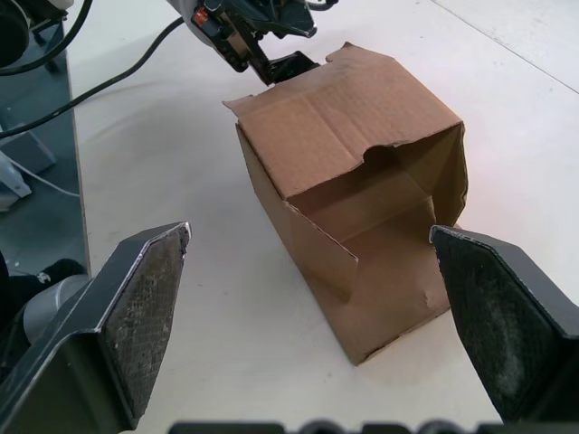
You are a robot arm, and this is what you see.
Checking: how far is pixel [138, 98] from my camera right now? In mm, please.
=> Looks like 329 millimeters.
If you stretched a string from pixel [127, 322] straight to pixel [452, 270], how long would it be? In mm, please.
=> About 77 millimeters, straight-line.
Tell me the distance from the viewpoint to pixel [319, 368]. In mm, please.
=> Roughly 189 millimeters from the viewpoint.
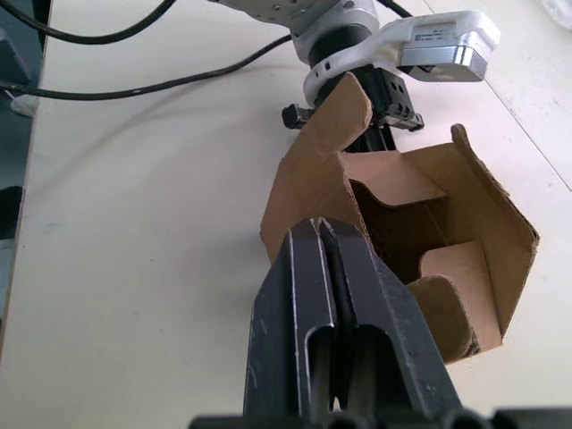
Checking: how far is pixel [355, 213] from my camera right now? In mm, please.
=> Looks like 106 millimeters.
If you stretched a string from pixel [487, 329] straight to pixel [551, 191], how long would it be? In mm, please.
=> About 220 millimeters, straight-line.
Tell me the distance from the viewpoint to pixel [498, 223]. In mm, please.
=> Roughly 127 millimeters from the viewpoint.
